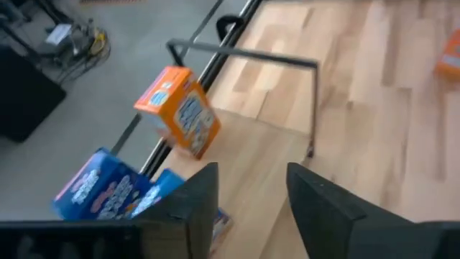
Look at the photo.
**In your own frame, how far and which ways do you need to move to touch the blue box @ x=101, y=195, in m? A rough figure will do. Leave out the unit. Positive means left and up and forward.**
[+0.14, -0.08, +0.10]

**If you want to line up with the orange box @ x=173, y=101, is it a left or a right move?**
left

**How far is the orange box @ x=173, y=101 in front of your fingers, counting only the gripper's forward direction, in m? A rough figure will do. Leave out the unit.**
0.17

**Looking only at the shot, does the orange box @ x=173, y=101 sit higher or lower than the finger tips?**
higher

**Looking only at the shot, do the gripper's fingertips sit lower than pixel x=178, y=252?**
no

